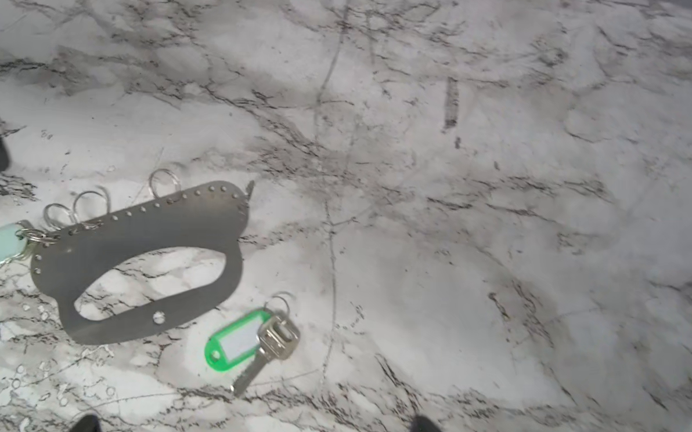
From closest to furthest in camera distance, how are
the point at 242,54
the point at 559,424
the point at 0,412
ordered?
the point at 0,412
the point at 559,424
the point at 242,54

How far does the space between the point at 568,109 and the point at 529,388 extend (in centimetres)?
19.5

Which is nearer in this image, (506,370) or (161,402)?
(161,402)

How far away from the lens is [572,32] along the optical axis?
36.4 centimetres

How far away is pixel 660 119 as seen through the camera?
13.89 inches

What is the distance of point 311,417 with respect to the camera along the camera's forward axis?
0.237 meters

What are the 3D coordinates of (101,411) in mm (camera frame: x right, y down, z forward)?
(-148, 112, 210)

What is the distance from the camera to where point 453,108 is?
1.056ft

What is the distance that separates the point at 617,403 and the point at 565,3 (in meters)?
0.287

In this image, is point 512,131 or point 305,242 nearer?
point 305,242

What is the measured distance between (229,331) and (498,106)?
0.253 meters

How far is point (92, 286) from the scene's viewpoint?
8.95 inches

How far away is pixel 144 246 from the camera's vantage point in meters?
0.242

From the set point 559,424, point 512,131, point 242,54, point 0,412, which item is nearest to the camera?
point 0,412

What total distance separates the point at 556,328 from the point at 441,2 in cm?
24.8

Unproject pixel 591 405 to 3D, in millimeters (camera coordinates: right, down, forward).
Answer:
(142, 108, 277)

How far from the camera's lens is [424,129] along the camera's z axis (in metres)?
0.312

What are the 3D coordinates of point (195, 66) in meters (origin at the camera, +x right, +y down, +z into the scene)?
(-0.119, -0.110, 0.288)

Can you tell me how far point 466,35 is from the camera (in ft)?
1.131

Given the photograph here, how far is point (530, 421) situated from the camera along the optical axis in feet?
0.874

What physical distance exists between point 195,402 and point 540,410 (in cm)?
20.9

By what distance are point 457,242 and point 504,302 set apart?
0.147 feet
